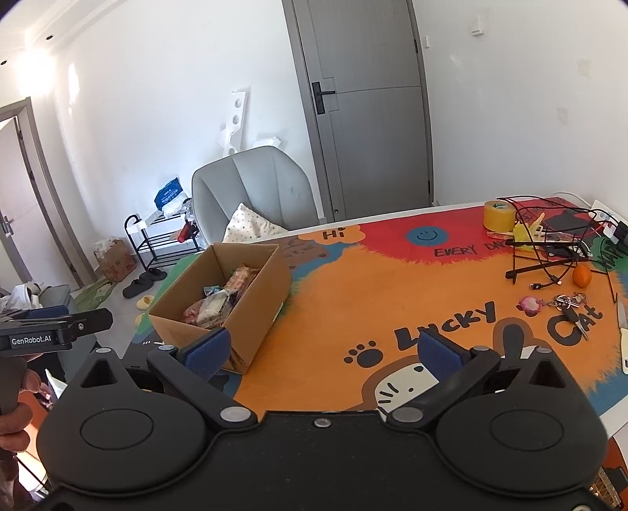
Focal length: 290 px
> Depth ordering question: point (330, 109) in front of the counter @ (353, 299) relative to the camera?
nope
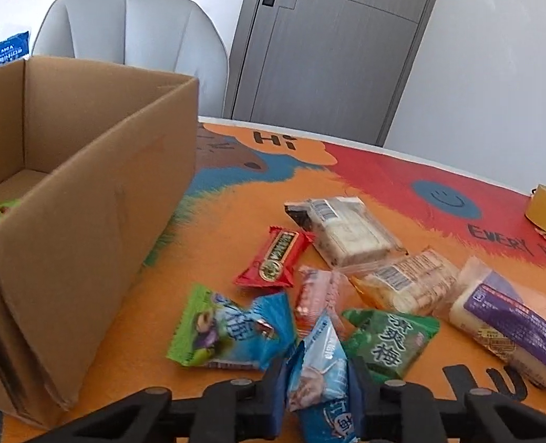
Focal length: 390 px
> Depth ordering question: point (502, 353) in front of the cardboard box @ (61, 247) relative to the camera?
nope
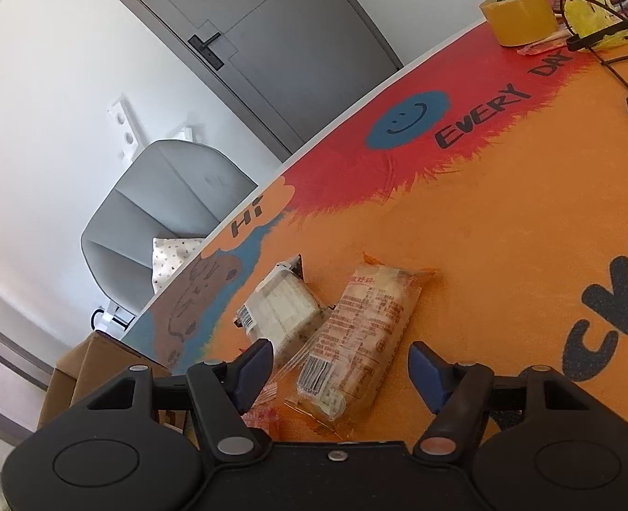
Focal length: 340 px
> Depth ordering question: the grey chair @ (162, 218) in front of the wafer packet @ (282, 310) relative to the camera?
nope
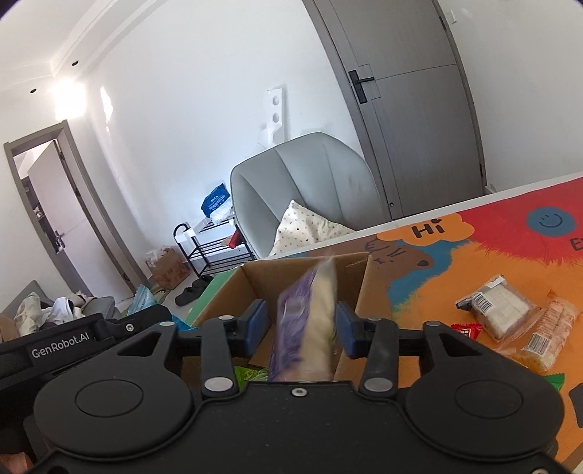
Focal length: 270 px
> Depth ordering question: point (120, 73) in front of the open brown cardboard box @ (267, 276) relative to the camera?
nope
